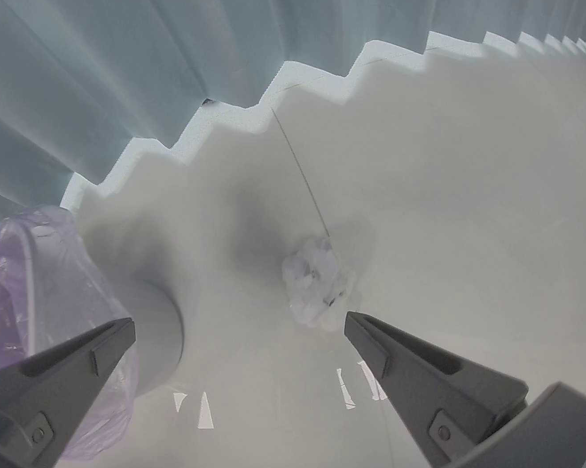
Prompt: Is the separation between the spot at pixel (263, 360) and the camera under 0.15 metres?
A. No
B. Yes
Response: A

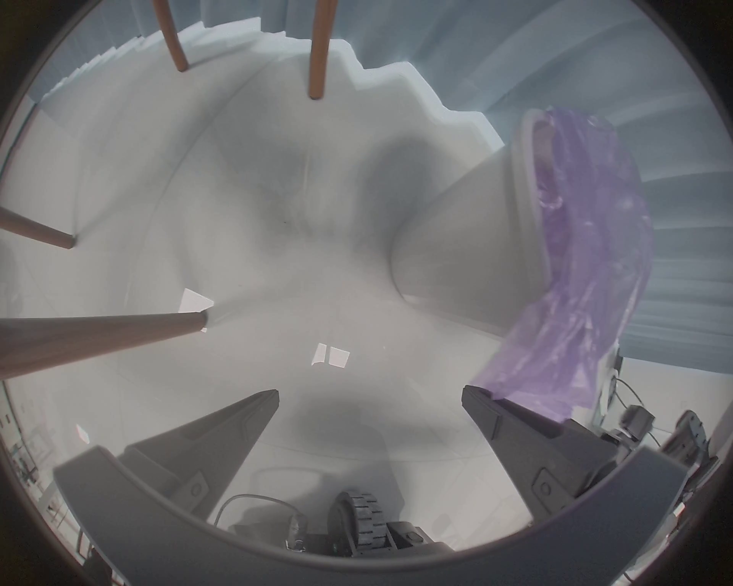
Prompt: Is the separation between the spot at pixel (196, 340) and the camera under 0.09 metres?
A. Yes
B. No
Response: B

